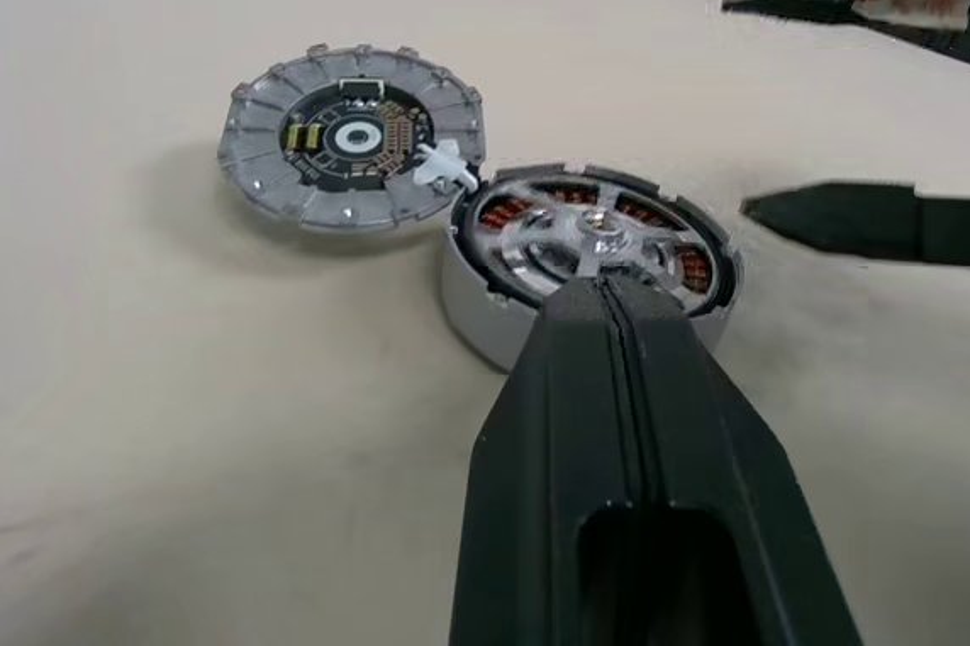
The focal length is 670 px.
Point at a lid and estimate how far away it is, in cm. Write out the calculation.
Position in the image: (356, 138)
Opposite edges: (222, 138), (484, 138)
Size in pixels = 484 − 222 = 262 px
True size ≈ 8.5 cm
Distance = focal length × true size / size in pixels = 670 × 8.5 / 262 = 21.7 cm
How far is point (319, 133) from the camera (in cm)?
22.9
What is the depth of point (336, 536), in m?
0.142
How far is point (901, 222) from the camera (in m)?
0.193
